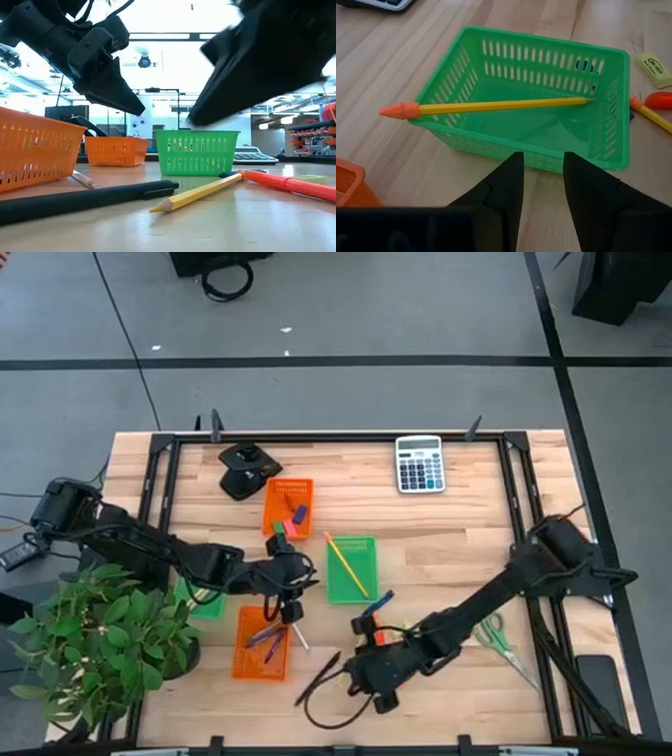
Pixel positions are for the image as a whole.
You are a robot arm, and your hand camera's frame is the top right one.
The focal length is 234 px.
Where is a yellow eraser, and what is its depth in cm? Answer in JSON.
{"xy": [654, 68], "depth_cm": 26.2}
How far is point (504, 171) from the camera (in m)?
0.082
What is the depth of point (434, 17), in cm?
32.0
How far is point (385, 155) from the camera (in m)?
0.207
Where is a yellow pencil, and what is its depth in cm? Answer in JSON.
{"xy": [495, 106], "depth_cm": 19.1}
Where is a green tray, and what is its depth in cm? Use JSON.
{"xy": [517, 129], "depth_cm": 22.1}
